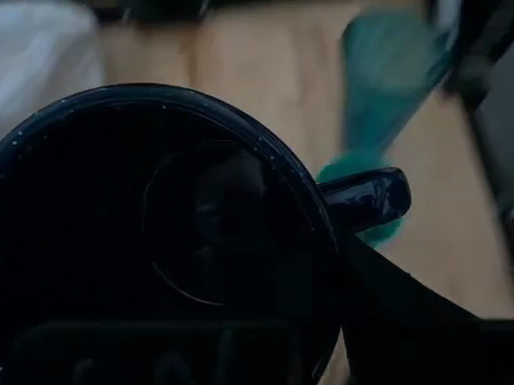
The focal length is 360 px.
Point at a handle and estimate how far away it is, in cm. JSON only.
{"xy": [368, 197], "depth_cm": 11.9}
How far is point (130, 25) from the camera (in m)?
0.515
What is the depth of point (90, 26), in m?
0.425
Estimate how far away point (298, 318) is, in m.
0.060
